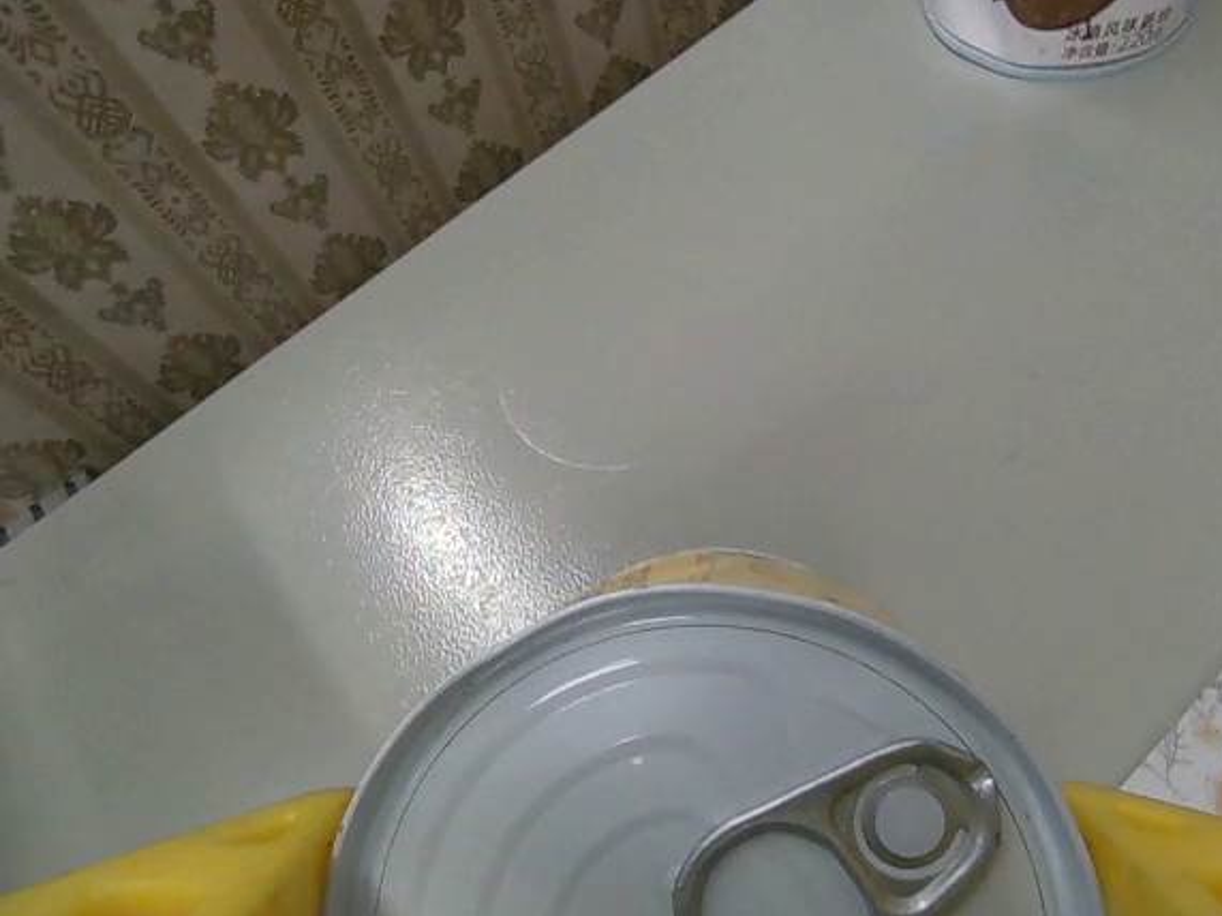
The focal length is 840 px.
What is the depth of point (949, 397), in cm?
18.5
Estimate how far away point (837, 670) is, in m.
0.077
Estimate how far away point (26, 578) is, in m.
0.197
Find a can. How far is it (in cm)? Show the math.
Position in the image: (1015, 35)
Opposite edges: (938, 35), (1178, 35)
Span in pixels = 1178 - 938 = 240 px
Physical span ~ 6.2 cm
Depth = focal length * physical span / span in pixels = 840 * 6.2 / 240 = 21.7 cm
